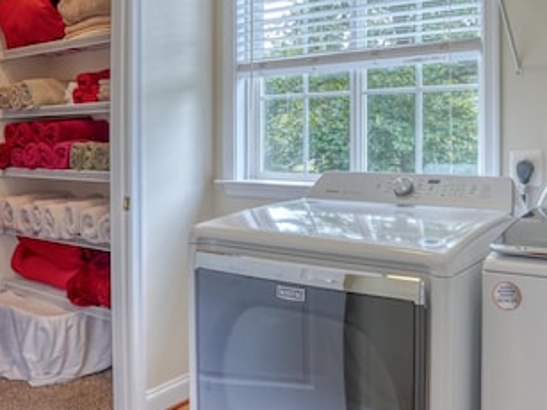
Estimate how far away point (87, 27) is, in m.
2.717
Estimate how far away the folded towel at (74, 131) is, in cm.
285.0
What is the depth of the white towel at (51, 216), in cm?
280.3
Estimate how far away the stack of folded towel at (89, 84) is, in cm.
271.7
